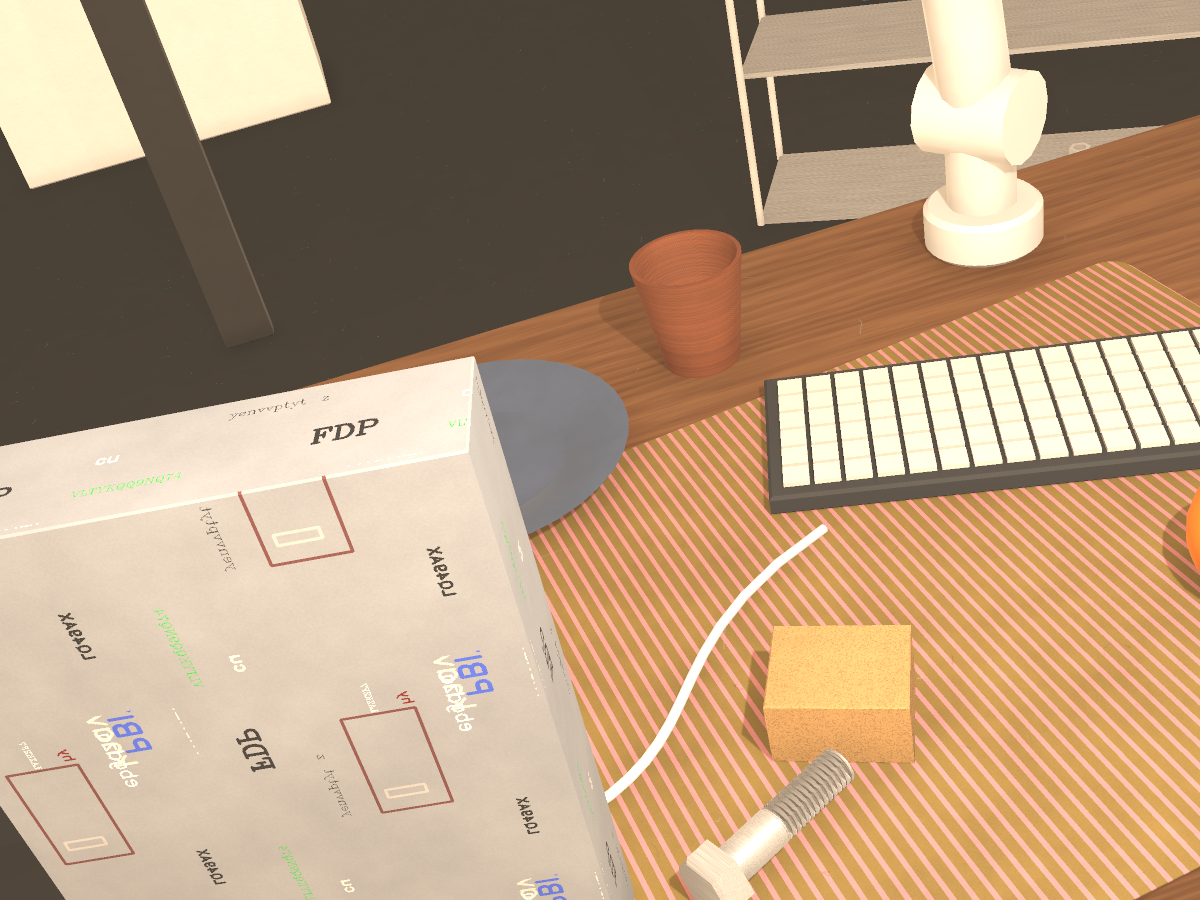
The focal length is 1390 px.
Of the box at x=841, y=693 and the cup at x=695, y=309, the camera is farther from the cup.
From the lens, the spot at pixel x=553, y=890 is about 565 mm away.
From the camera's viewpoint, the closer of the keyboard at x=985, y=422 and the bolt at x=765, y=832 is the bolt.
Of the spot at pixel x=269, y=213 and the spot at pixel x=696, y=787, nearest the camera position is the spot at pixel x=696, y=787.
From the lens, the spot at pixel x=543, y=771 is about 522 mm away.
